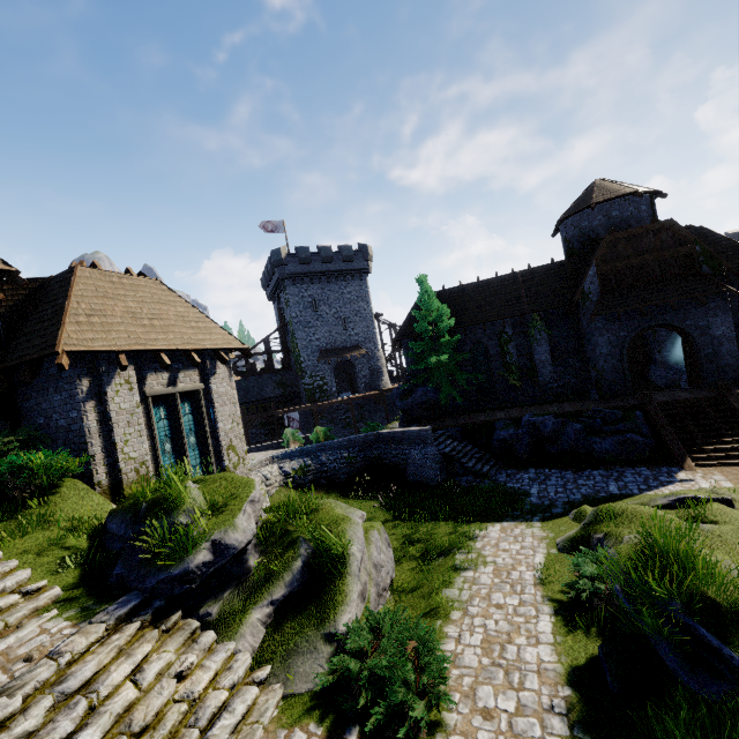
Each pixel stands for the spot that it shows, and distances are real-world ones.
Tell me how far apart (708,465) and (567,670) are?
13113mm

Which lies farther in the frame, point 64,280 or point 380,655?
point 64,280

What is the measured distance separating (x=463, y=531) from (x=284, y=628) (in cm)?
741

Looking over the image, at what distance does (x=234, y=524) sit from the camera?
24.9ft

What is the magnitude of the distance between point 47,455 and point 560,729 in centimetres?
1169

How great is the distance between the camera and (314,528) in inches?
327

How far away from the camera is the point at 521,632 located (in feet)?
23.8

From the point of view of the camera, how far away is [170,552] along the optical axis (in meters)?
6.83

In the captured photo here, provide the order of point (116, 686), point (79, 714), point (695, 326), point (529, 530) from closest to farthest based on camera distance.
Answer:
point (79, 714) < point (116, 686) < point (529, 530) < point (695, 326)

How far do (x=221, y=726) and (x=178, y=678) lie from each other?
1081mm

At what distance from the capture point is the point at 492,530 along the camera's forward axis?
12.3 metres

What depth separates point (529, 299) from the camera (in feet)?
81.7

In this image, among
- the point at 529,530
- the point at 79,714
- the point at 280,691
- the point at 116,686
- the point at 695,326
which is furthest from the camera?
the point at 695,326

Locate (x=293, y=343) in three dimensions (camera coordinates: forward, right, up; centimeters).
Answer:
(4084, -836, 287)

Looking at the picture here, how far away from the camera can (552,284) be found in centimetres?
2470

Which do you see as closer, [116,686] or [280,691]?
[116,686]

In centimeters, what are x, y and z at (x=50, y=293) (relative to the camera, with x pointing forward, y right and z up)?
(1186, -1025, 243)

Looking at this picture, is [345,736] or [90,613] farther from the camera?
[90,613]

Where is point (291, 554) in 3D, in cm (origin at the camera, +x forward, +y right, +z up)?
(791, -167, -397)

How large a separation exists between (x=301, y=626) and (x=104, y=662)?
306cm

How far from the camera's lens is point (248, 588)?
7.38 m

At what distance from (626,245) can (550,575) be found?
61.9 feet

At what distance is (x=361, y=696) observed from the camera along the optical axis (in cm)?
554
